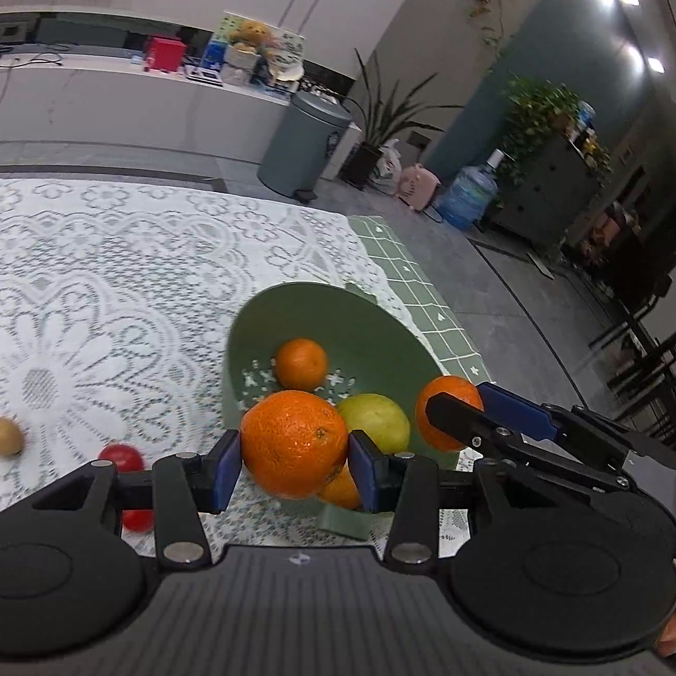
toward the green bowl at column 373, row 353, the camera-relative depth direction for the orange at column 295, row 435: farther
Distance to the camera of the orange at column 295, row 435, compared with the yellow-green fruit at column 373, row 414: closer.
